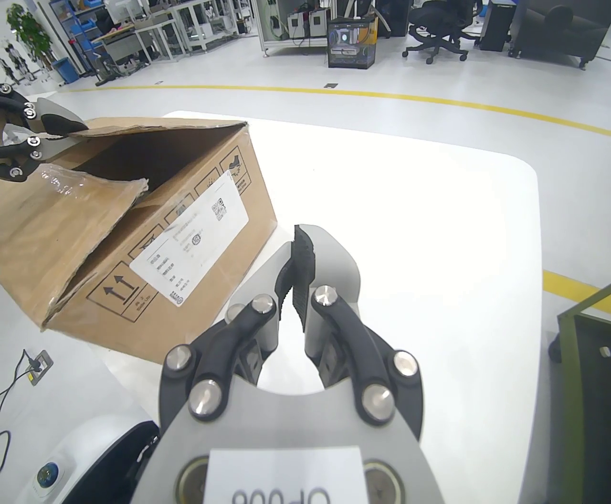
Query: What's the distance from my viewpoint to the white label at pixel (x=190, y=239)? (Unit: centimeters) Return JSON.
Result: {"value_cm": 21.0}
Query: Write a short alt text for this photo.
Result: A robot gripper reaches over a white table beside an open cardboard box in a workshop.
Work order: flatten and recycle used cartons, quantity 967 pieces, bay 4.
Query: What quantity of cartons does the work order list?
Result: 967 pieces
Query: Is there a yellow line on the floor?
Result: Yes, there is.
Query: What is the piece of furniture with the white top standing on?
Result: A light grey floor
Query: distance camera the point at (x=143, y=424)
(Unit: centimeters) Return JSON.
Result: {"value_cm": 50.3}
